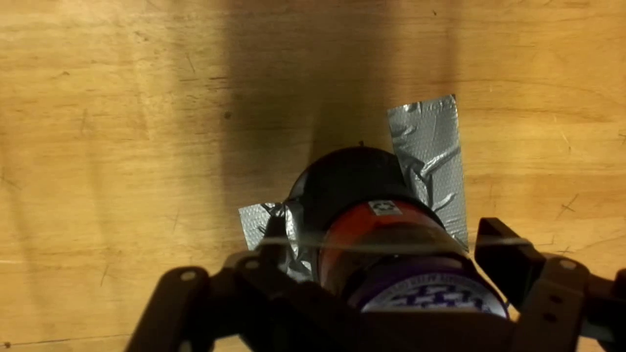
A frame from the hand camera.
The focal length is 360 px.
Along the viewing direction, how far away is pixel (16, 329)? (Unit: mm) 263 millimetres from the camera.
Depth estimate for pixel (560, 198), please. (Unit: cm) 27.6 centimetres or so.
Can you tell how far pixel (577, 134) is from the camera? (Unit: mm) Roughly 262 millimetres.
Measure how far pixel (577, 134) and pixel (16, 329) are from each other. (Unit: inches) I'd say 17.1 inches.
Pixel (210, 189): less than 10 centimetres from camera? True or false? False
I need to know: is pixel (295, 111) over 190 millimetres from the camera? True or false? True
